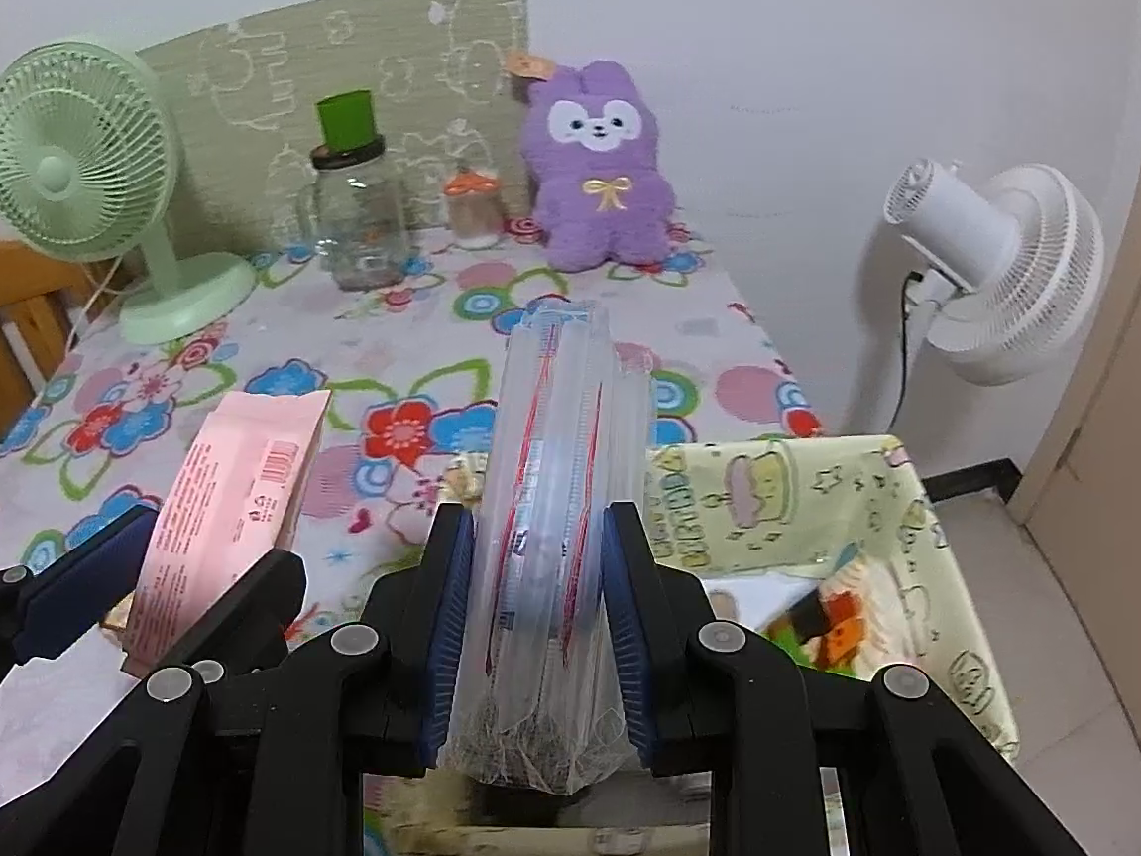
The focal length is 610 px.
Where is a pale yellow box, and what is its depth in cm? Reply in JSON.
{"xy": [867, 513], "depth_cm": 23.9}
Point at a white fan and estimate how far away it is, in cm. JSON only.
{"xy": [1006, 275], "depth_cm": 53.2}
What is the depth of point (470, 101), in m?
0.620
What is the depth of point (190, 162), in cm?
61.9
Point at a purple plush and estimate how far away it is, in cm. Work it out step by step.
Position in the image: (605, 166)
Endpoints: (527, 171), (659, 148)
Span in the image = sqrt((659 - 527)^2 + (171 - 148)^2) = 134 px
Real span: about 13.2 cm
Distance = focal length * real span / span in the image = 610 * 13.2 / 134 = 60.1 cm
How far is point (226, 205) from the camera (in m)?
0.658
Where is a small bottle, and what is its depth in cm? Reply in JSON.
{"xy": [471, 205], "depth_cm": 60.2}
